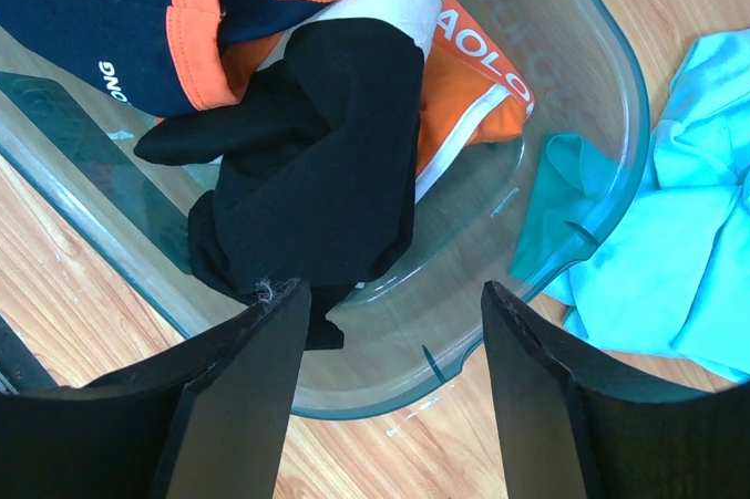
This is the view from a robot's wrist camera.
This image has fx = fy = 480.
Assess: does a 0.05 m forward motion of the gripper take the fingertips past the crumpled teal cloth at (747, 211)? True or false? false
If the robot moves its gripper to the right, does the gripper move away from the black garment at (315, 167)? True or false? true
For a robot that picked up the crumpled teal cloth at (747, 211), which way would it carry it to reach the black garment at (315, 167), left or right in the frame? left
To be at the crumpled teal cloth at (747, 211), must the black garment at (315, 167) go farther from the camera or closer to it? farther
